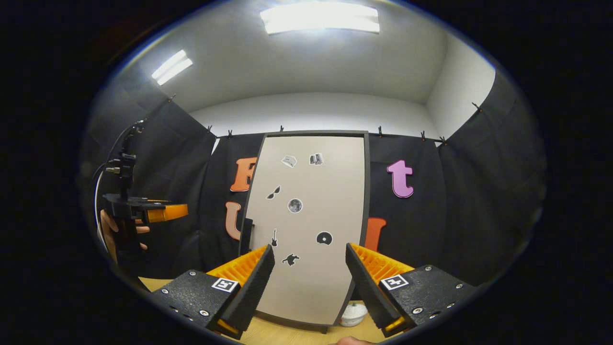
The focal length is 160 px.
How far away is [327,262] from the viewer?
0.341 metres

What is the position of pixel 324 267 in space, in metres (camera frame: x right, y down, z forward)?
(0.045, 0.272, 0.336)

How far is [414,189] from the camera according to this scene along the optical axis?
101.0 centimetres

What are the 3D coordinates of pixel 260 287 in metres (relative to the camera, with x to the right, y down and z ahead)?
(-0.038, 0.100, 0.087)

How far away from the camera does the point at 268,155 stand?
1.649ft

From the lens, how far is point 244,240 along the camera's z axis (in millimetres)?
385

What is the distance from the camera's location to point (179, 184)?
0.853 metres

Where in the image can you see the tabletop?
(287, 332)

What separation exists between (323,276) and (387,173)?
3.456 feet

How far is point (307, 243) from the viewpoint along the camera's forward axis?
0.373m

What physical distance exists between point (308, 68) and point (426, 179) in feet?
6.690

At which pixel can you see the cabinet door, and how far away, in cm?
(312, 220), 39.6 cm

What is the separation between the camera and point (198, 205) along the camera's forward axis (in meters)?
0.977

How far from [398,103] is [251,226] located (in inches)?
107.28

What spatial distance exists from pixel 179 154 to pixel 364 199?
4.329 feet

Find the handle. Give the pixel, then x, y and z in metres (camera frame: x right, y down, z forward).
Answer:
[247,235], at (-0.177, 0.195, 0.397)

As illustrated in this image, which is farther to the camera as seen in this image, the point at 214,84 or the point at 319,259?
the point at 214,84

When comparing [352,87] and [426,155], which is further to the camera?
[352,87]

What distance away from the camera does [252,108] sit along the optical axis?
6.612 ft

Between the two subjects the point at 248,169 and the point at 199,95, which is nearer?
the point at 248,169
